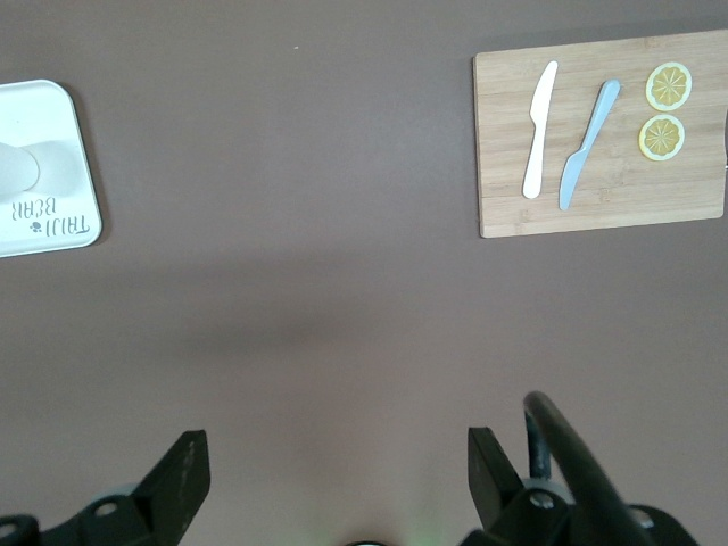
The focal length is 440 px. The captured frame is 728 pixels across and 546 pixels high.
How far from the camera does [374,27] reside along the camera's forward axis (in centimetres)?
56.4

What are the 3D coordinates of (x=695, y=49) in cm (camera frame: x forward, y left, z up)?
(55.1, -41.4, 28.4)

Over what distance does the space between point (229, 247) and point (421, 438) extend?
40.2 cm

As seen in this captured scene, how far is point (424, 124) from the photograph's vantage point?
0.58 meters

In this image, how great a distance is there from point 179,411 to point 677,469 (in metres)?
0.77

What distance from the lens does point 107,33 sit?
1.861 ft

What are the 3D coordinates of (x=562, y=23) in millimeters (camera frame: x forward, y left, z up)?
(560, -252, 324)

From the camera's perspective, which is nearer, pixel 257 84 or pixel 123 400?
pixel 257 84

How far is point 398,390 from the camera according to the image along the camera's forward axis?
0.66 m

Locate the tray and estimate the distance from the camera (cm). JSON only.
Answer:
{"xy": [57, 108], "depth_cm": 58.0}

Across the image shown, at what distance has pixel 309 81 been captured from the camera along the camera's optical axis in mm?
576

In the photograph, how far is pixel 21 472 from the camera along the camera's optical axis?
2.241 feet

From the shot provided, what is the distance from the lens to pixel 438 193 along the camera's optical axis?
60.2 cm

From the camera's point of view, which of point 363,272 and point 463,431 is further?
point 463,431

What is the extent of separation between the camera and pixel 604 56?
55.3 centimetres

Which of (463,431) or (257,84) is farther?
(463,431)

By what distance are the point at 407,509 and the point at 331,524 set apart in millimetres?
125

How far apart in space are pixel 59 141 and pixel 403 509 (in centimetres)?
73.3
